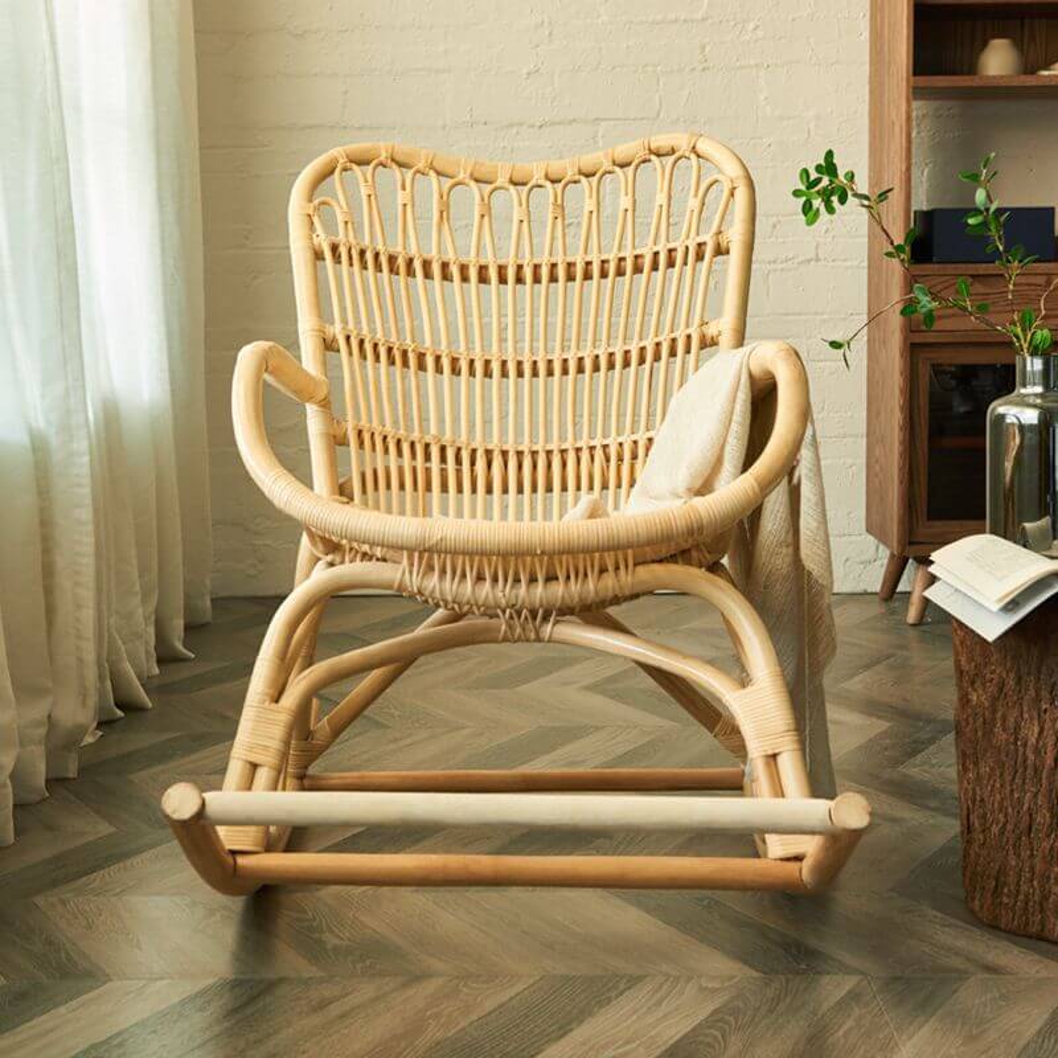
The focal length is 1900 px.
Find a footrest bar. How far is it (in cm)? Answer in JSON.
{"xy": [521, 812], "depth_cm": 185.1}
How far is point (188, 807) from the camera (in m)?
1.86
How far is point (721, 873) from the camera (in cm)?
191.1
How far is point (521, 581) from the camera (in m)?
2.11
